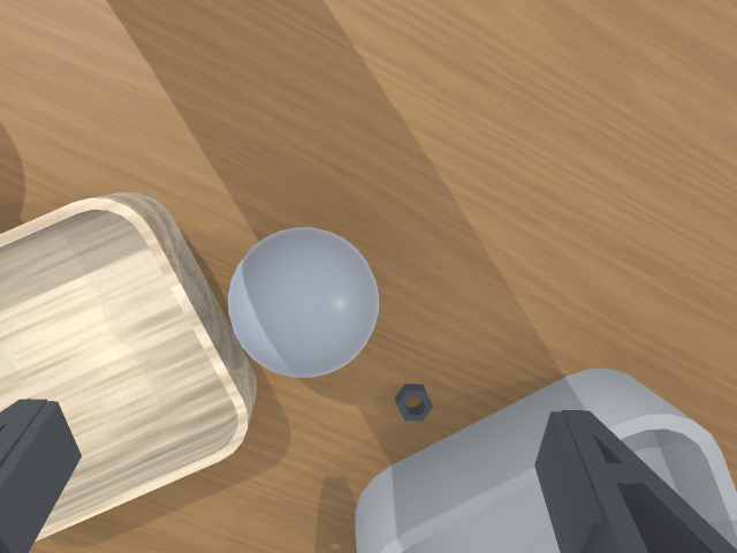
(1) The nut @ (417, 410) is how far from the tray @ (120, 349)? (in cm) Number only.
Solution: 11.6
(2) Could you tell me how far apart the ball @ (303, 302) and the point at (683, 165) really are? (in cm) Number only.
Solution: 15.8
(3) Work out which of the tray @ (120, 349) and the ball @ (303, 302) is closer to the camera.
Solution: ball
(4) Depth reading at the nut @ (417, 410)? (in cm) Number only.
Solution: 21.2
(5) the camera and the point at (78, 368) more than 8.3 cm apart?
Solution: Yes.
